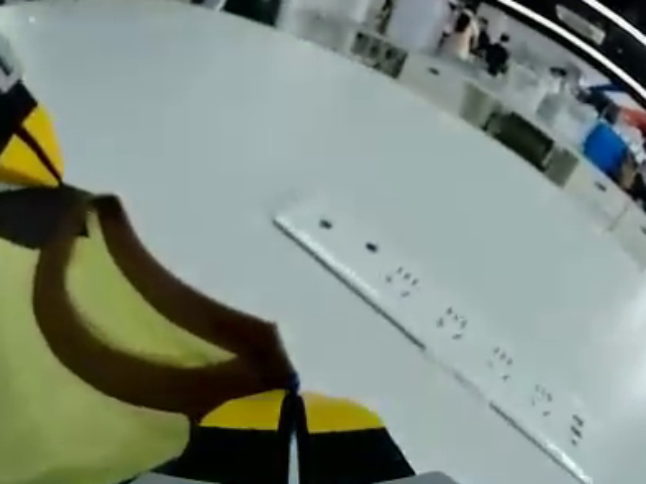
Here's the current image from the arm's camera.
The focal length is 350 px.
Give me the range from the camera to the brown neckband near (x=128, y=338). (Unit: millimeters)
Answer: 127
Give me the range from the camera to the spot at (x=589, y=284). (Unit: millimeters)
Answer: 325
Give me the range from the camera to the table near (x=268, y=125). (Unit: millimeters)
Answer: 328
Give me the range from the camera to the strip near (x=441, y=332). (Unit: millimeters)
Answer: 194
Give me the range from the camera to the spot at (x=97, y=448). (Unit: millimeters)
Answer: 89
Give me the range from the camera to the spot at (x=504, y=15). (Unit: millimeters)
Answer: 5986
